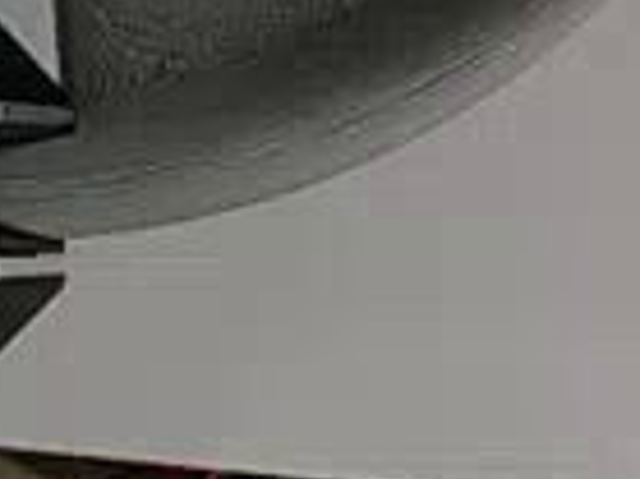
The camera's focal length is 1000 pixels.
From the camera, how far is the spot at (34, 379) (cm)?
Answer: 41.2 centimetres.
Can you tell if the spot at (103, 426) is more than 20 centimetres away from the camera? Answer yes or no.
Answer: Yes.
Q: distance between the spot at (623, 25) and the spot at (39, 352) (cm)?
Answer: 26.1 centimetres.
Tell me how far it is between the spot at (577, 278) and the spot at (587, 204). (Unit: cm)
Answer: 2.8 centimetres.
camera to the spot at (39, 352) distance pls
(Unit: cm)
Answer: 41.2 centimetres.
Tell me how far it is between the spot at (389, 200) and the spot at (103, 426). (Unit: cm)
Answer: 14.2 centimetres.
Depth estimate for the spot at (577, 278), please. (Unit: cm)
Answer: 37.2 centimetres.
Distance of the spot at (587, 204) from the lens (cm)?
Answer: 37.1 centimetres.
